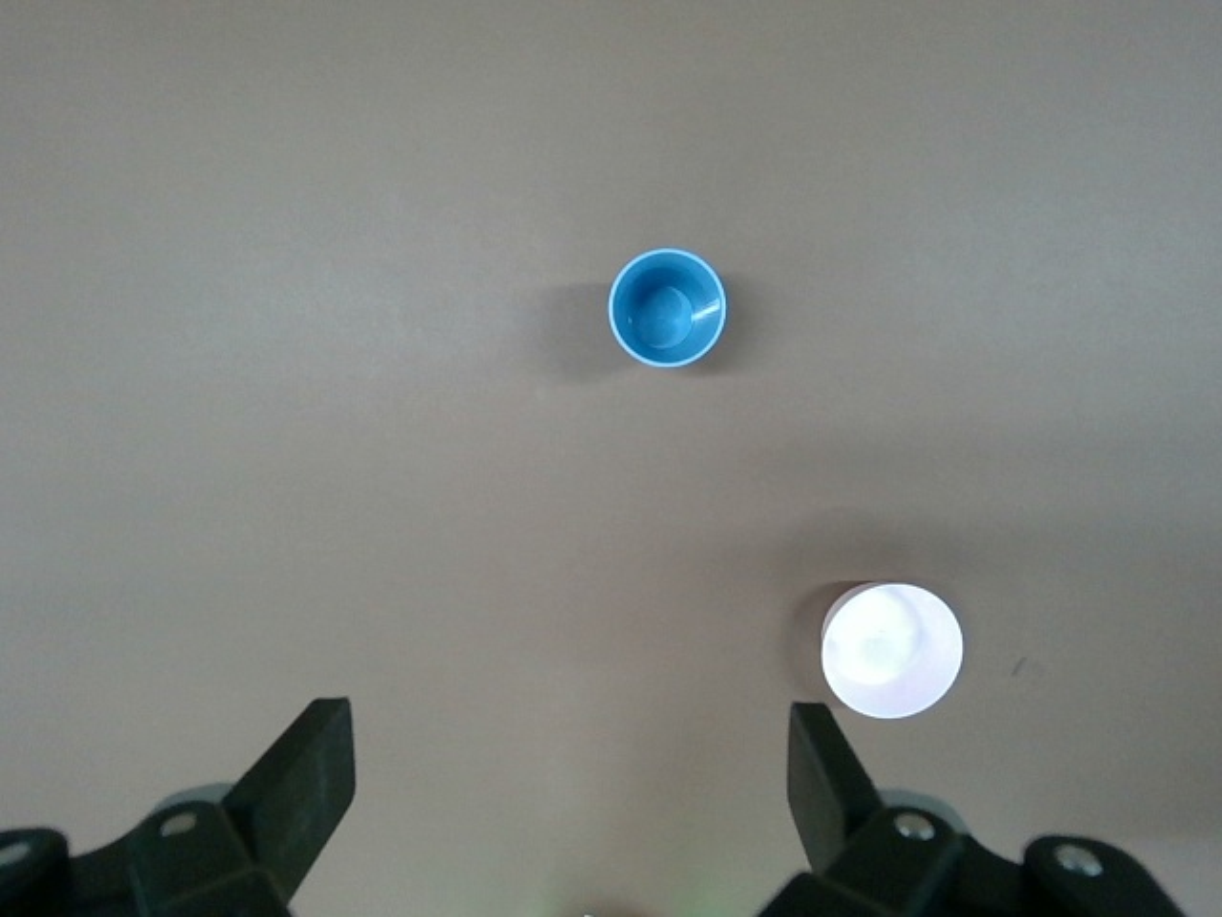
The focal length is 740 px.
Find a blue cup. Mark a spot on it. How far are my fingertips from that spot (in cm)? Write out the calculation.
Where the fingertips would meet: pixel (570, 746), depth ≈ 16.4 cm
Blue cup: pixel (669, 304), depth ≈ 60.5 cm
Forward = object depth - fingertip depth = 60.5 - 16.4 = 44.1 cm
Right of the fingertips ≈ 5.3 cm
Down from the fingertips ≈ -19.5 cm
Distance = √(forward² + right² + down²) = √(44.1² + 5.3² + (-19.5)²) = 48.5 cm
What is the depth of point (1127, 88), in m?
0.597
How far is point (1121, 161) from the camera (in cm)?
60.5
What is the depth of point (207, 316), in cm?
63.4
